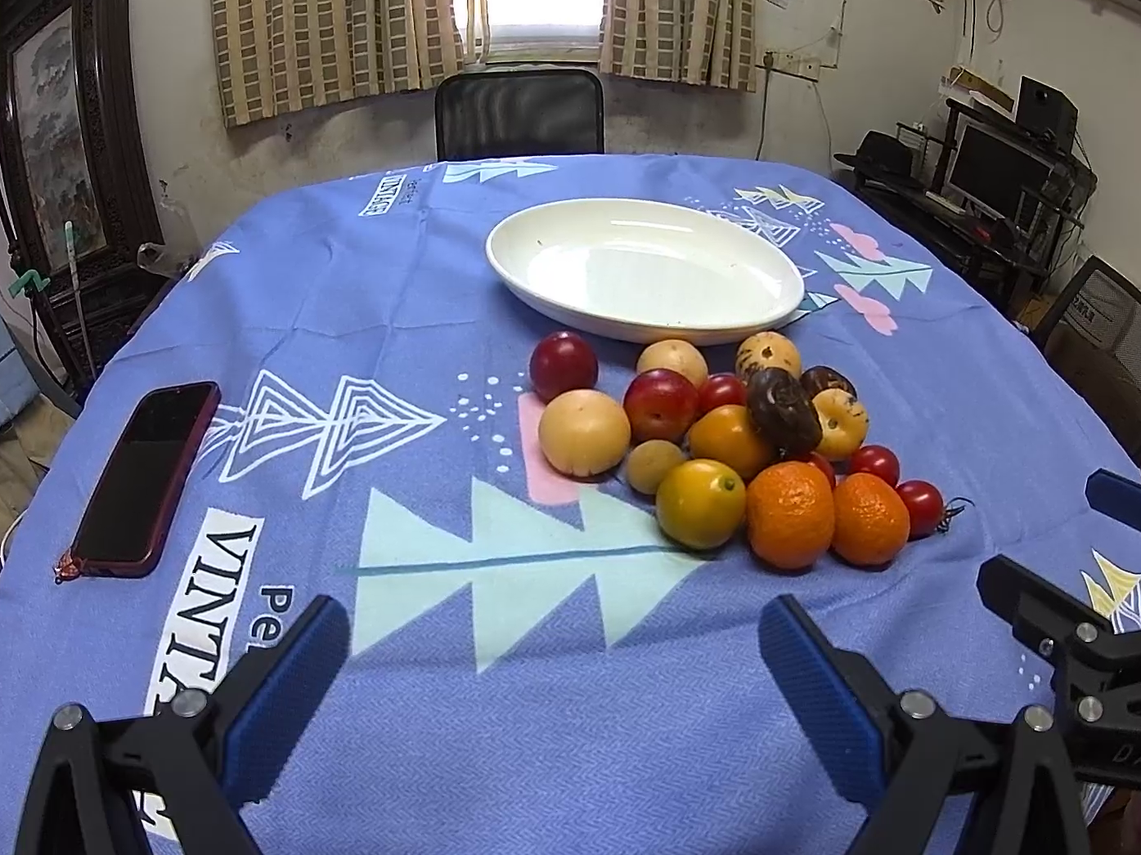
Query: Quick one: the small tan round fruit @ (581,427) wider than 11 centimeters?
(A) No (B) Yes
Result: A
Query: Pick the white oval plate @ (640,272) as your reference: is the dark phone @ (136,497) to the left or to the right in the frame?
(A) left (B) right
Result: A
Query: Image question: is the small tan round fruit @ (581,427) up or down from the white oval plate @ (640,272)?
(A) up (B) down
Result: B
Query: From the camera's view, to reach the dark phone @ (136,497), which way must the small tan round fruit @ (581,427) travel horizontally?
(A) right (B) left
Result: B
Query: Is the white oval plate @ (640,272) a place that the small tan round fruit @ (581,427) reaches by moving closer to the camera or farther from the camera?
(A) closer (B) farther
Result: B
Query: Pick down or up: on screen, which way is the white oval plate @ (640,272) from the dark phone @ (136,497)?
(A) up (B) down
Result: A
Query: Suppose the white oval plate @ (640,272) doesn't move. Would the dark phone @ (136,497) have to travel farther from the camera or closer to the camera to reach it?
(A) farther (B) closer
Result: A
